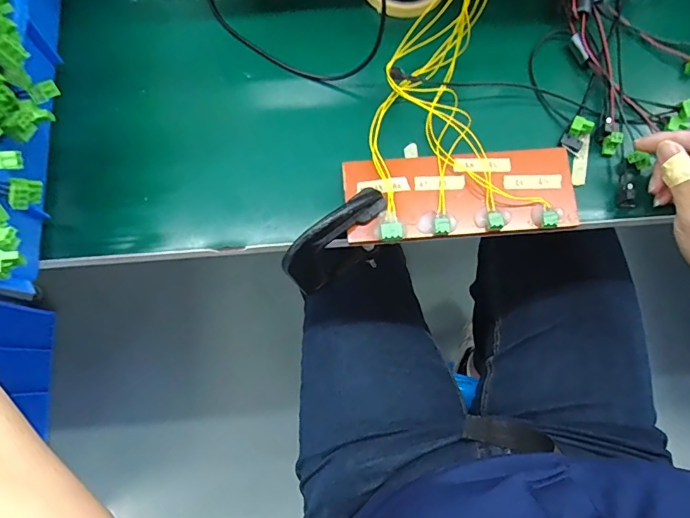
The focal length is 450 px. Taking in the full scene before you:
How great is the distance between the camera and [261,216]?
405 millimetres

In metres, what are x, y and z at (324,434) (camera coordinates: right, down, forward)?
(-0.022, 0.195, 0.503)

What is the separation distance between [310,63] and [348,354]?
0.31 meters

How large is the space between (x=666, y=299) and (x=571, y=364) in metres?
0.36

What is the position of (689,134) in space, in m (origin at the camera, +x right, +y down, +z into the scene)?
(0.267, -0.096, 0.326)

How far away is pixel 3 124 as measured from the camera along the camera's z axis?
1.057ft

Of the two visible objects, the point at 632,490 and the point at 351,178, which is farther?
the point at 351,178

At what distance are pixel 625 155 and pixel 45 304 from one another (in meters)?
1.21

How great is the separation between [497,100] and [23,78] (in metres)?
0.37

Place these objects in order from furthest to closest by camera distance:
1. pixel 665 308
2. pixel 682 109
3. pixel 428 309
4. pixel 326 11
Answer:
pixel 428 309
pixel 665 308
pixel 326 11
pixel 682 109

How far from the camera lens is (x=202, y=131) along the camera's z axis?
17.04 inches

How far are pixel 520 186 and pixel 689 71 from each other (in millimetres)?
213

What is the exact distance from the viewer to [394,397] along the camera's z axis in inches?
19.73

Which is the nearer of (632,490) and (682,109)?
(632,490)

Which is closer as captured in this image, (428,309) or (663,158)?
(663,158)

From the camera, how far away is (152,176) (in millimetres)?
426

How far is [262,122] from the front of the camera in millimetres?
428

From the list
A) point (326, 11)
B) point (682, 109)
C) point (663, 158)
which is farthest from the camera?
point (326, 11)

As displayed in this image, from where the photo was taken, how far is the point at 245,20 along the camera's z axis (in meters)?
0.45

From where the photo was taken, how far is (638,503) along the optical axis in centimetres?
23.4

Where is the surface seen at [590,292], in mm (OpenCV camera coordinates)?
(273, 38, 476)

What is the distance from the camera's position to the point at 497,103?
1.369 ft

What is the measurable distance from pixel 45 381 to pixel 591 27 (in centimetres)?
121.6
